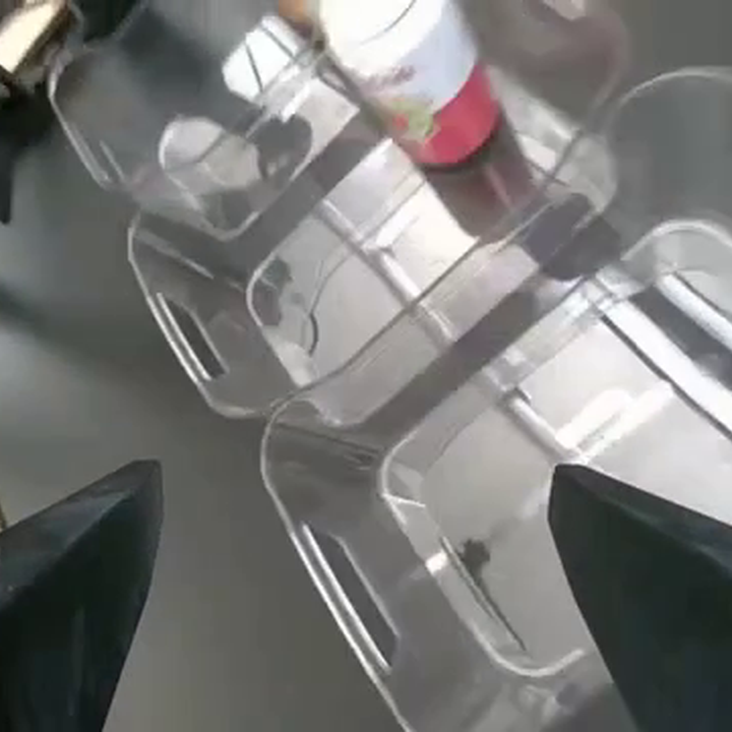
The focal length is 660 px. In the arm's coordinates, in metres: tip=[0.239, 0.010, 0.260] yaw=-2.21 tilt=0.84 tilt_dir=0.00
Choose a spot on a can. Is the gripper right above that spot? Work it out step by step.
Can: pixel (401, 41)
Where the gripper would land: (616, 533)
Gap right in the image ≈ -0.049 m
Gap up in the image ≈ 0.225 m
Image right, in the arm's axes = (cos(yaw), sin(yaw)) = (cos(-2.21), sin(-2.21)) = (-0.597, -0.803)
Image up, in the arm's axes = (-sin(yaw), cos(yaw)) = (0.803, -0.597)
Move = gap right × image right + gap up × image up = -0.049 × (-0.597, -0.803) + 0.225 × (0.803, -0.597) = (0.210, -0.095) m
Target = tip + move = (0.239, 0.010) + (0.210, -0.095) = (0.449, -0.085) m
Distance to move = √(0.210² + (-0.095)²) = 0.230 m
Lined up (within 0.02 m)? 0.230 ≥ 0.02, so no
